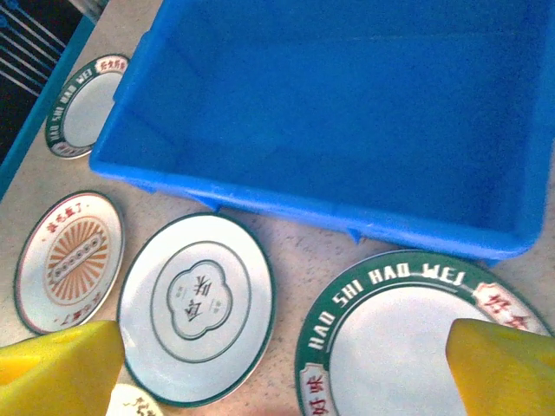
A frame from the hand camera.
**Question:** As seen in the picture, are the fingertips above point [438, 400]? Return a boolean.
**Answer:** True

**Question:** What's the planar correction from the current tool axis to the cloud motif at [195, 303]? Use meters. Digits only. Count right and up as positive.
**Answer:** [-0.084, -0.157]

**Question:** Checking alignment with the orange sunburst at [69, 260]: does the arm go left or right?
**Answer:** left

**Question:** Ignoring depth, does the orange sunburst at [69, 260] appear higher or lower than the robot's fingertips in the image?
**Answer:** Higher

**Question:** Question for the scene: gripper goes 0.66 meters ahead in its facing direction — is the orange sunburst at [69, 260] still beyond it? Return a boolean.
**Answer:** False

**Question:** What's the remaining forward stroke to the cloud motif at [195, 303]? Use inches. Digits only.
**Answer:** 7.5

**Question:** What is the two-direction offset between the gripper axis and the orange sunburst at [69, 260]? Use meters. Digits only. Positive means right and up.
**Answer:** [-0.265, -0.170]

